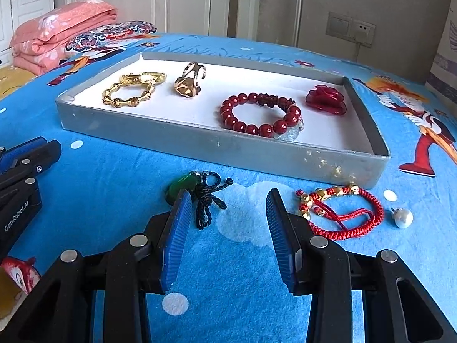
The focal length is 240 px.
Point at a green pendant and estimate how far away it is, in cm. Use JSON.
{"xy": [187, 182], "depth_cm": 15.3}
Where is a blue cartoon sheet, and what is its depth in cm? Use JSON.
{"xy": [230, 322], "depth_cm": 8.5}
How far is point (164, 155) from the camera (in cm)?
18.2
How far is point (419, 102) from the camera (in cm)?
34.2
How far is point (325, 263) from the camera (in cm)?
6.4
